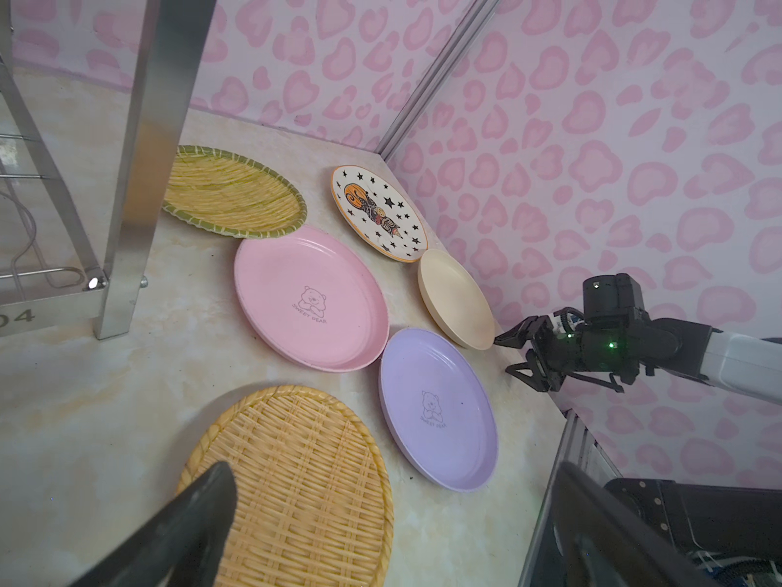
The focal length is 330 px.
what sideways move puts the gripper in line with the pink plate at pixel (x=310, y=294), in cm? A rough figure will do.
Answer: The TCP must translate sideways to align with the pink plate at pixel (x=310, y=294), by 10 cm to the left.
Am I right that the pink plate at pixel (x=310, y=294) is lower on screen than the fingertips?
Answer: No.
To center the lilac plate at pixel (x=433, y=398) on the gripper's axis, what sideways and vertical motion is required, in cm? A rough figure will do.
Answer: The in-plane displacement from the gripper axis to the lilac plate at pixel (x=433, y=398) amounts to 6 cm to the right and 23 cm down.
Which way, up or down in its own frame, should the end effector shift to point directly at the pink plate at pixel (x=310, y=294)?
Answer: For pointing at the pink plate at pixel (x=310, y=294), the required vertical shift in the tool frame is down.
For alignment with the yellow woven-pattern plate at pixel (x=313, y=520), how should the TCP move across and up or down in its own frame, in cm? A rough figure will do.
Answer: In the gripper's own frame, pointing the fingers straight at the yellow woven-pattern plate at pixel (x=313, y=520) calls for a shift of 6 cm to the left and 18 cm down.
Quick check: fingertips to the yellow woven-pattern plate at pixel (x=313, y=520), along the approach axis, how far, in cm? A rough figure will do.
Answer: Measured along the approach axis, the fingertips are short of the yellow woven-pattern plate at pixel (x=313, y=520) by 10 cm.
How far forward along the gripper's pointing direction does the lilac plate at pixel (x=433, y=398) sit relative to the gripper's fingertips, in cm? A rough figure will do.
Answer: To be level with the lilac plate at pixel (x=433, y=398), the gripper must still advance 28 cm.
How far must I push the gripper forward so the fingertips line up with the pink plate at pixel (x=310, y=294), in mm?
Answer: Along the tool axis, the pink plate at pixel (x=310, y=294) sits beyond the tool tip by 300 mm.
